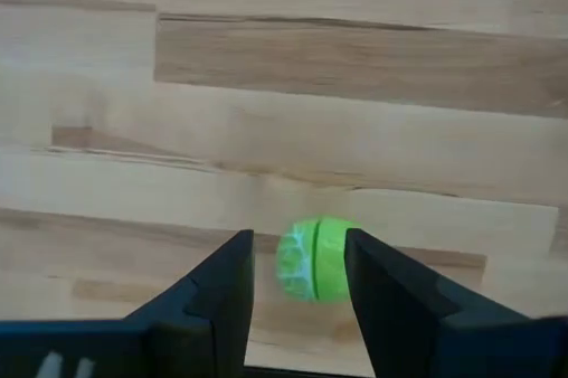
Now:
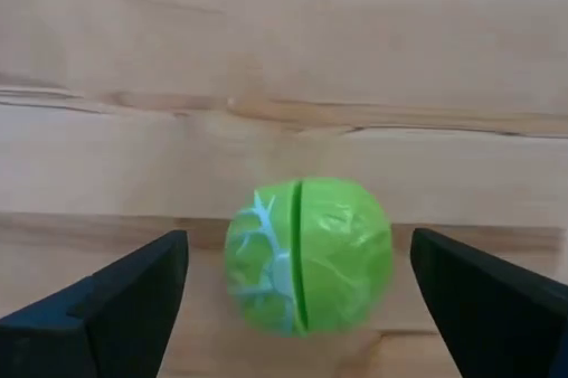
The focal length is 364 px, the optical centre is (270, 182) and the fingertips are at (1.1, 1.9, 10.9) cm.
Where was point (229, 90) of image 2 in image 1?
[284, 162]
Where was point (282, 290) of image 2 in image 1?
[305, 277]
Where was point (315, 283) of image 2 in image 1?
[322, 275]
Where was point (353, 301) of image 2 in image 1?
[341, 285]
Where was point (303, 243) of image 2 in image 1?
[317, 254]
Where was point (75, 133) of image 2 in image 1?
[196, 182]
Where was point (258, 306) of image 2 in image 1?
[292, 285]
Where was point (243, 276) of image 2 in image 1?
[285, 269]
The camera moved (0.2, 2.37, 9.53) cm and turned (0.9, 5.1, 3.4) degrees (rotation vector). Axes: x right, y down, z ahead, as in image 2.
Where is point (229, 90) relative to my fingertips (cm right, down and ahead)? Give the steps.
Same point in image 1: (284, 162)
Lens distortion: small
Without the rotation = (284, 162) rotated by (-0.9, -5.1, -3.4) degrees = (251, 168)
Shift in y = 168 - 90 = 78 px
Pixels from centre = 168 - 182 = -14 px
Depth = (focal length × move down - pixels from centre × move ahead) / shift = (364 × 2.37 - (-14) × 9.53) / 78 = (862.68 - (-133.42)) / 78 = 996.1 / 78 = 12.8 cm
Right of the camera = (x - centre x) × depth / focal length = (229 - 270) × 12.8 / 364 = -1.4 cm
Down from the camera = (y - centre y) × depth / focal length = (90 - 182) × 12.8 / 364 = -3.2 cm
From the fingertips = (right, down, depth) - fingertips = (-1.4, -3.2, 12.8) - (1.1, 1.9, 10.9) = (-2.5, -5.1, 1.9) cm
Is that point where the fingertips would close? no
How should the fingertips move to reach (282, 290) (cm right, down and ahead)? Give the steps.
Same point in image 1: (305, 277)
Lens distortion: small
Without the rotation = (305, 277) rotated by (-0.9, -5.1, -3.4) degrees = (278, 281)
Shift in y = 281 - 290 = -9 px, too small to triangulate
Depth ≈ 9.8 cm
Right of the camera = (x - centre x) × depth / focal length = (282 - 270) × 9.8 / 364 = 0.3 cm
Down from the camera = (y - centre y) × depth / focal length = (290 - 182) × 9.8 / 364 = 2.9 cm
From the fingertips = (right, down, depth) - fingertips = (0.3, 2.9, 9.8) - (1.1, 1.9, 10.9) = (-0.8, 1.0, -1.1) cm
Is that point where the fingertips would close? yes
